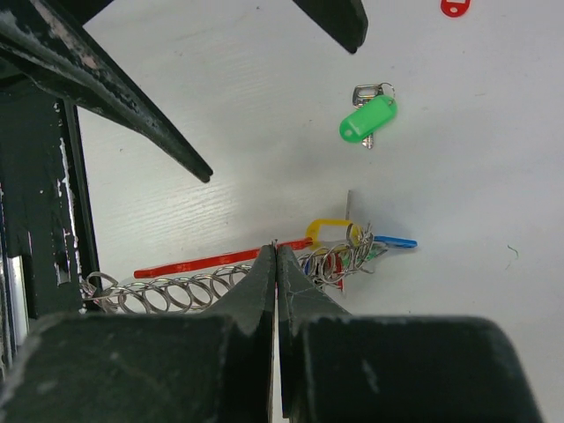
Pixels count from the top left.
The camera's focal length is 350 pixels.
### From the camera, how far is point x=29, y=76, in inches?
Approx. 4.8 inches

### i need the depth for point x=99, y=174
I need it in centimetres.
Approx. 28.4 centimetres

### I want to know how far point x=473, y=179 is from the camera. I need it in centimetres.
Approx. 25.6 centimetres

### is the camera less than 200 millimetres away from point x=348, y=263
No

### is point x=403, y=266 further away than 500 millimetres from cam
No

